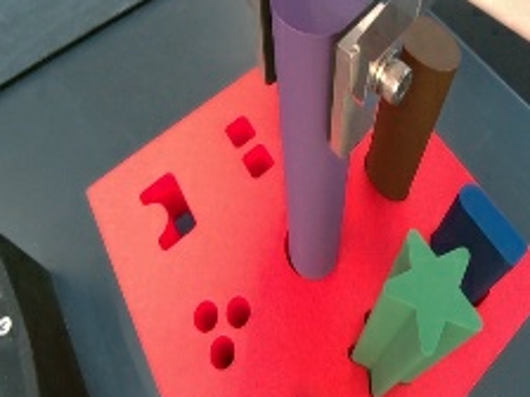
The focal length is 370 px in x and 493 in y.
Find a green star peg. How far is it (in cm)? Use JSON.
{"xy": [422, 313], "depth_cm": 12.9}
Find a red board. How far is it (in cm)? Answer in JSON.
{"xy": [292, 355], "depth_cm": 21.9}
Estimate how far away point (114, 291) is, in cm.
28.5
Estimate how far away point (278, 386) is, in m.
0.212
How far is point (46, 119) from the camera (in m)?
0.350
